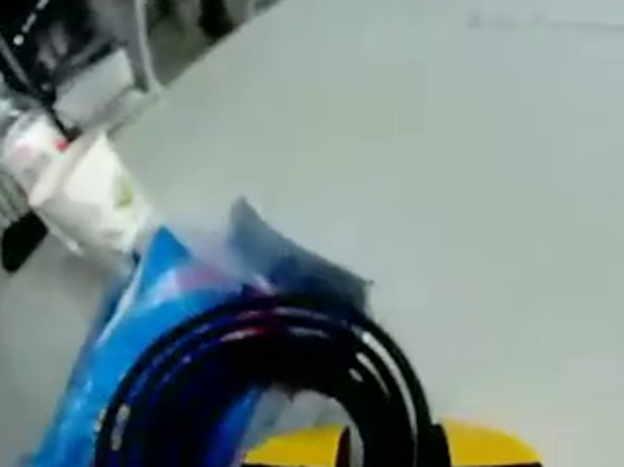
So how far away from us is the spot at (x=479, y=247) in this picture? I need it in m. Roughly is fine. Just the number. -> 0.15
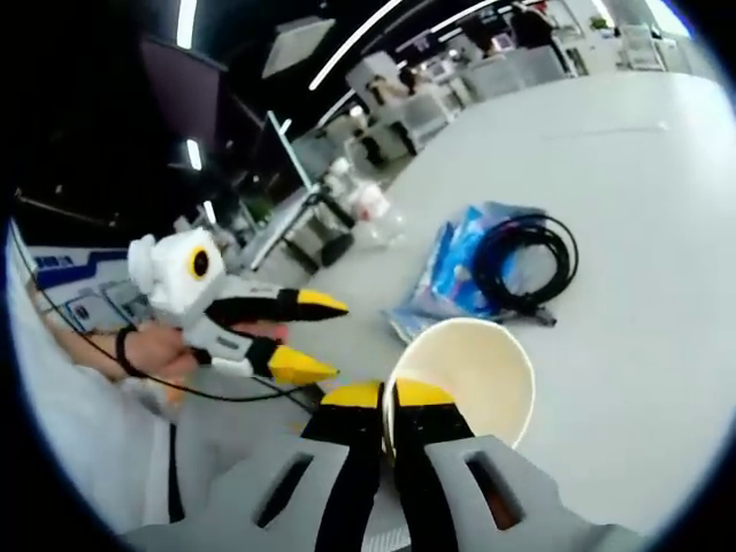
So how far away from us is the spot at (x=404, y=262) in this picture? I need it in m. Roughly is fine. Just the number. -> 0.38
